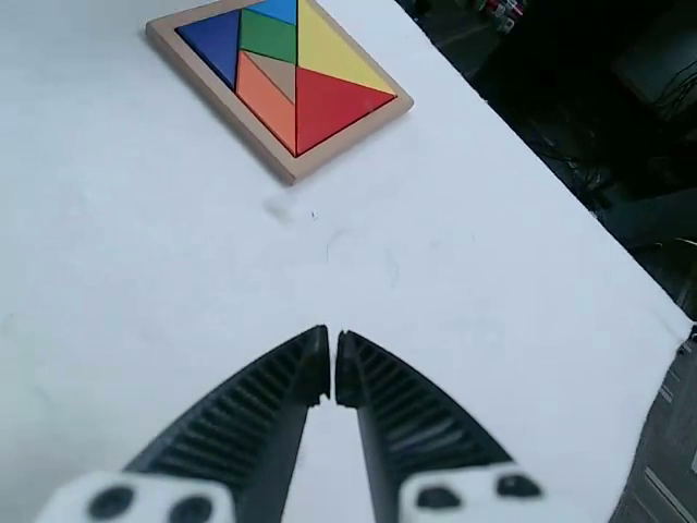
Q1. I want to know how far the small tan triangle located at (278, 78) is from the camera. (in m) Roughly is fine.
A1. 0.30 m

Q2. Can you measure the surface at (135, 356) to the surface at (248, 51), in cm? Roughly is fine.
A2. 20 cm

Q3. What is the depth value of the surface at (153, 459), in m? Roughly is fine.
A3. 0.09 m

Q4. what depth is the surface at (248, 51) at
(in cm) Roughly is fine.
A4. 30 cm

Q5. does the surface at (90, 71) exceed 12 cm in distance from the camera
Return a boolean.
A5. true

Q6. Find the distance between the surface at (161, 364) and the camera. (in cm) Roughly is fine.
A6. 20 cm

